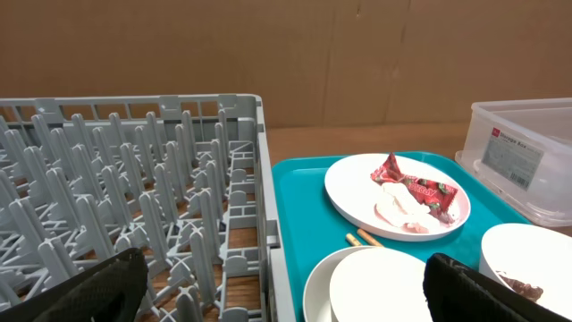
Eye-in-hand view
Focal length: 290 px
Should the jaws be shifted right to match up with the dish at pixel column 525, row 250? yes
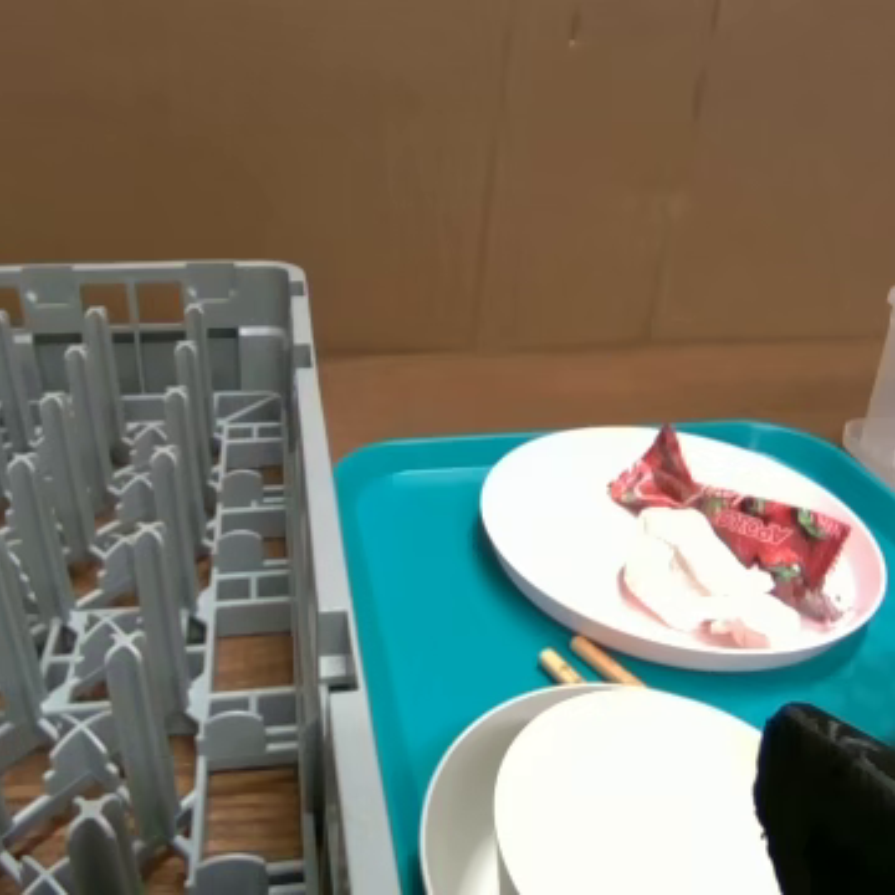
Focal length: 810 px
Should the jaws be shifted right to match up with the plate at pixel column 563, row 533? yes
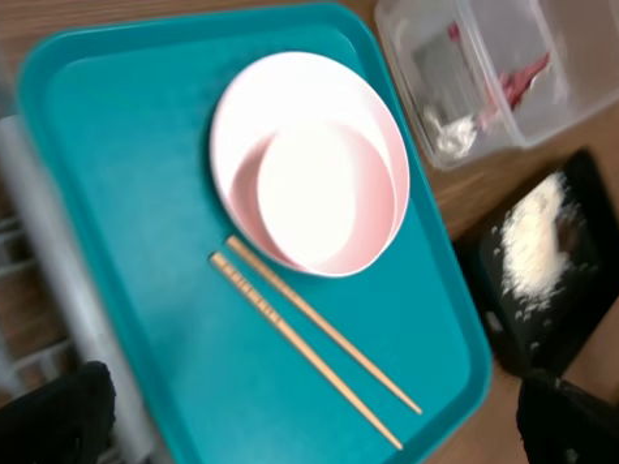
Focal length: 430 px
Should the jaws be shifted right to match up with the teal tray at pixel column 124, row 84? no
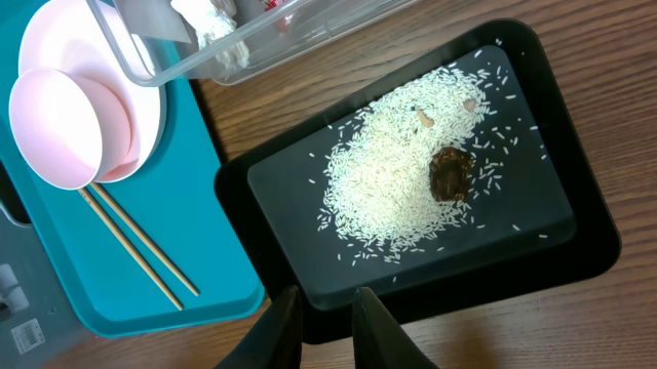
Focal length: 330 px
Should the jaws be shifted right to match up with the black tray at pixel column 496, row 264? yes
